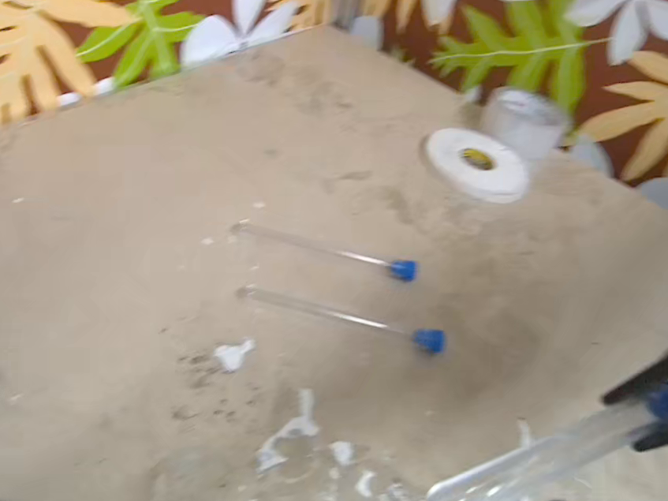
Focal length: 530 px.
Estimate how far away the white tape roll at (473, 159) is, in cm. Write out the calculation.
Real span ≈ 12.1 cm
Edge pixels: (427, 139), (526, 189)
Span in the image = √((526 - 427)² + (189 - 139)²) = 111 px
Depth = focal length × real span / span in the image = 530 × 12.1 / 111 = 57.8 cm
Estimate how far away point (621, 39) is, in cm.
66.0
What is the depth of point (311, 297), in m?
0.437
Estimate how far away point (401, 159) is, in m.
0.608
